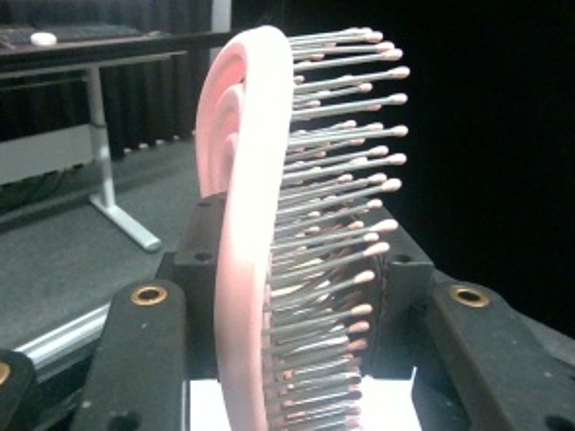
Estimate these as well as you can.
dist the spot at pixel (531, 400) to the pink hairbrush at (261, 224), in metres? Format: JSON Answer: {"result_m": 0.04}
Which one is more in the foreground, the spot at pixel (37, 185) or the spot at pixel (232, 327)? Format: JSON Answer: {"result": "spot at pixel (232, 327)"}
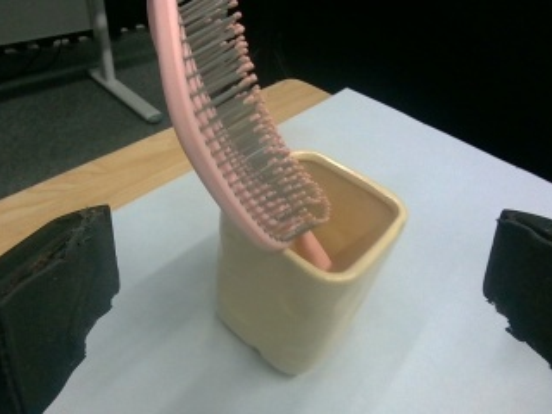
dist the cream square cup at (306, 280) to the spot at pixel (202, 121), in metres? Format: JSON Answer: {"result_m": 0.09}
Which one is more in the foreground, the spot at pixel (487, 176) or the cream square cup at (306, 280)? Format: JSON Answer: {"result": "cream square cup at (306, 280)"}
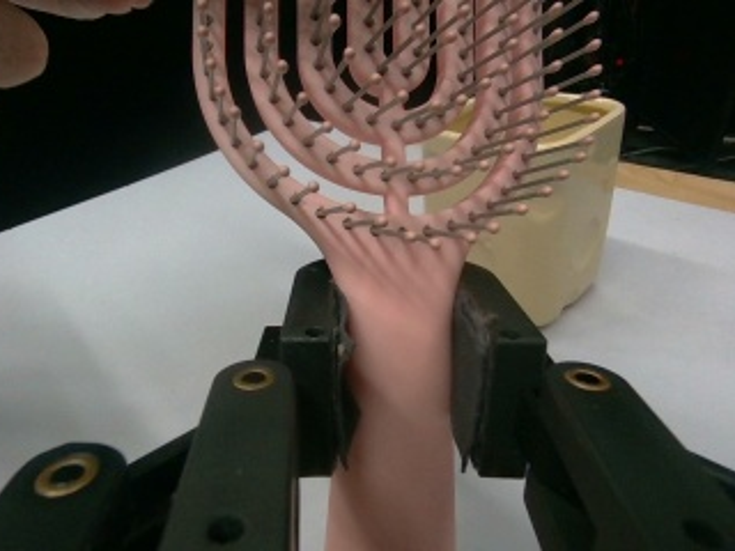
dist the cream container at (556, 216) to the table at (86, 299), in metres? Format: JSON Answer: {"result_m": 0.33}
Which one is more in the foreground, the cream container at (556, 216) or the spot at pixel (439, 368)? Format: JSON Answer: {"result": "spot at pixel (439, 368)"}
